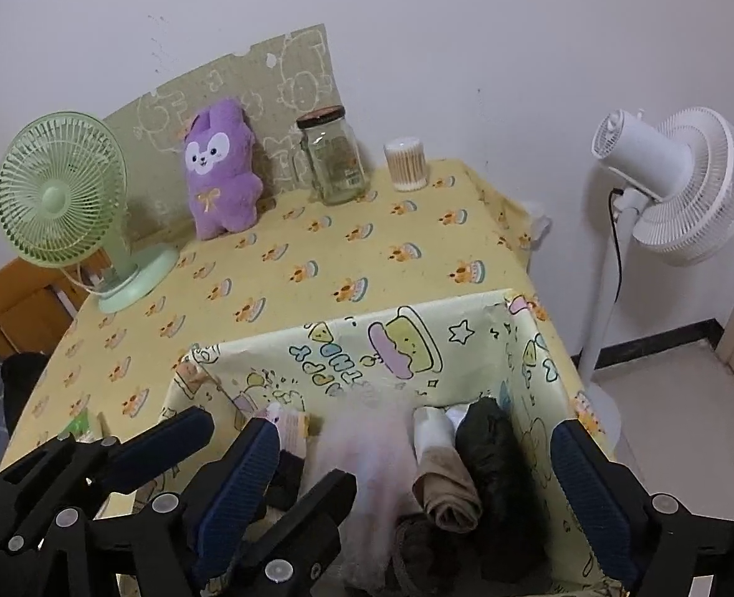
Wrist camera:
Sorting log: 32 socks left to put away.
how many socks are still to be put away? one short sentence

There are 32 socks left to put away.

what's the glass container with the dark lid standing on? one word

Table

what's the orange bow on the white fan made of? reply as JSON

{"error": "the white fan has no orange bow"}

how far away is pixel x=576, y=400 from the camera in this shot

132 mm

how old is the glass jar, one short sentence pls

I can't tell the jar's age from a photo.

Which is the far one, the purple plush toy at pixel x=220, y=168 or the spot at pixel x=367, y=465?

The purple plush toy

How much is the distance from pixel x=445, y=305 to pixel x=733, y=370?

1326 mm

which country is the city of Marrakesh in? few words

Morocco, in North Africa

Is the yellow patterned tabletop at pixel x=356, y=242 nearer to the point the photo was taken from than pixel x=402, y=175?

Yes

